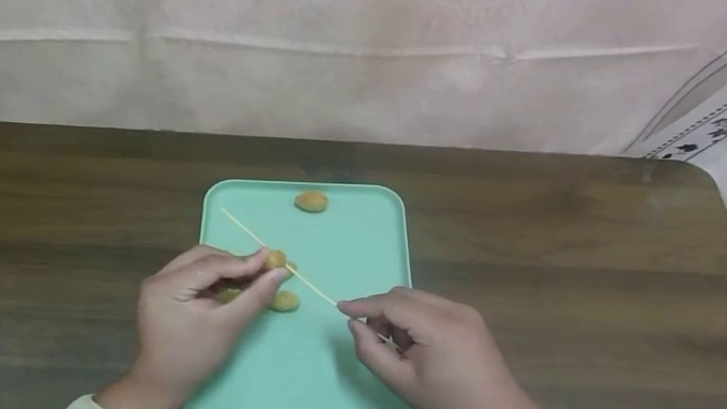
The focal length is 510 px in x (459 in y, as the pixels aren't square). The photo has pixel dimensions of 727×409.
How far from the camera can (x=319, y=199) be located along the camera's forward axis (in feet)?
1.83

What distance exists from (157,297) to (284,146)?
0.32m

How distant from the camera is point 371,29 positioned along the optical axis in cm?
46.1

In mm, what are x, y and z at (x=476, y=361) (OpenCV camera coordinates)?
(76, 118, 349)

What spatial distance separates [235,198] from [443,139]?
0.27 m

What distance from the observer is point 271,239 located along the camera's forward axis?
0.55 meters

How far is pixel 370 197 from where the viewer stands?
1.909 feet

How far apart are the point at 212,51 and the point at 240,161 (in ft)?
0.52

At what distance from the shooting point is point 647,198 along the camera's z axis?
2.195 feet

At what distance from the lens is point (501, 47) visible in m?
0.50

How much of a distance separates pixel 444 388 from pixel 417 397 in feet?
0.07

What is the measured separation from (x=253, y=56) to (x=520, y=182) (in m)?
0.36

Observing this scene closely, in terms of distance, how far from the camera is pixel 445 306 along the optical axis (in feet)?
1.20

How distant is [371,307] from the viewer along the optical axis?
382 mm

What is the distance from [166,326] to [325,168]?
315mm

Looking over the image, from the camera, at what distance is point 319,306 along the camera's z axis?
1.656ft

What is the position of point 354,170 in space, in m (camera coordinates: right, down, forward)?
(-0.013, -0.045, 0.616)

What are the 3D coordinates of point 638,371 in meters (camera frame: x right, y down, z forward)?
(0.271, 0.186, 0.533)
